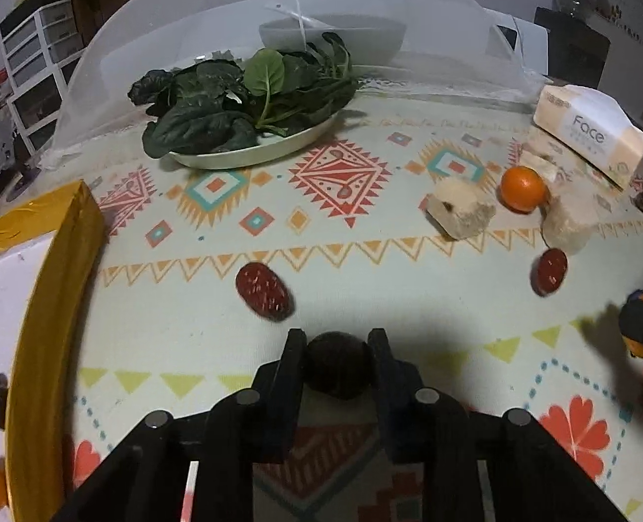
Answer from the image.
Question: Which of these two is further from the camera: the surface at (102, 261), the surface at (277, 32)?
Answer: My answer is the surface at (277, 32).

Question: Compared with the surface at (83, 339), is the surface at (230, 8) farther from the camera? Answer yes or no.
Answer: yes

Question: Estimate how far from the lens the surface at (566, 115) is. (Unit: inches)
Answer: Estimated at 9 inches.

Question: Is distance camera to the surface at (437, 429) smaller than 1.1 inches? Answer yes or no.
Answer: no

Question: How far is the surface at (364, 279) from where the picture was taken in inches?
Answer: Close to 6 inches.

